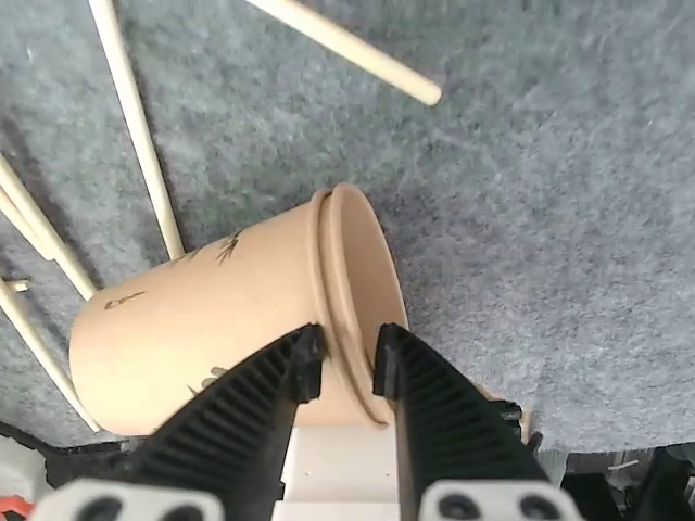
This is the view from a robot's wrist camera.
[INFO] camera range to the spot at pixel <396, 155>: 16.0 centimetres
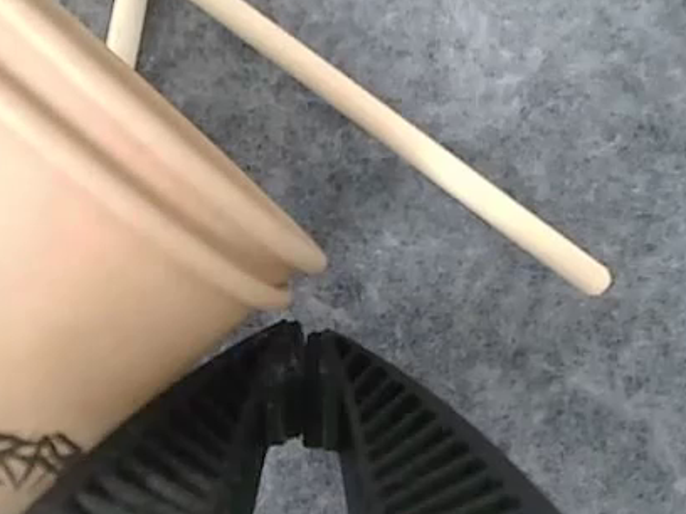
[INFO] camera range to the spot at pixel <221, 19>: 14.4 centimetres
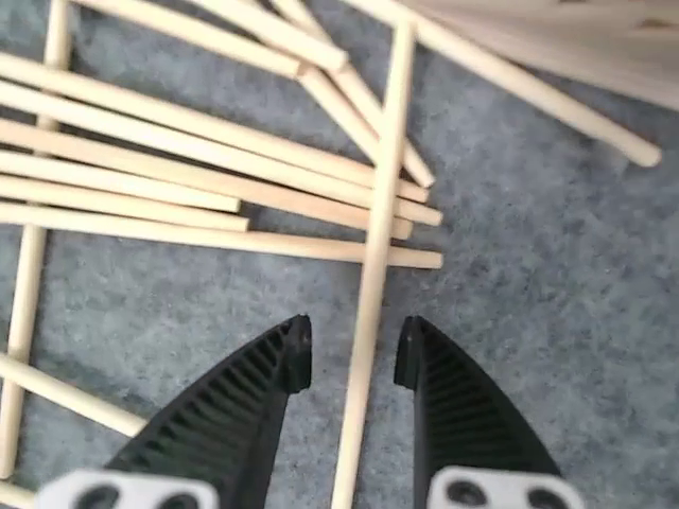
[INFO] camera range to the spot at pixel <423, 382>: 10.2 centimetres
